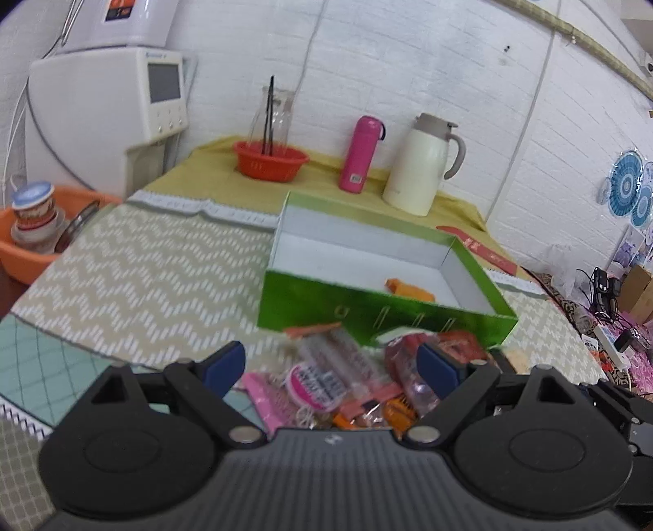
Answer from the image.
In this photo, of the point at (543, 214) and the point at (366, 116), the one closer to the camera is the point at (366, 116).
Between the point at (366, 116) and the point at (109, 94), the distance is 608 millimeters.
Comparing how far the point at (109, 94) and the point at (279, 41) are from the camera, the nearer is the point at (109, 94).
In this image, the depth of the point at (455, 248) is roughly 467 millimeters.
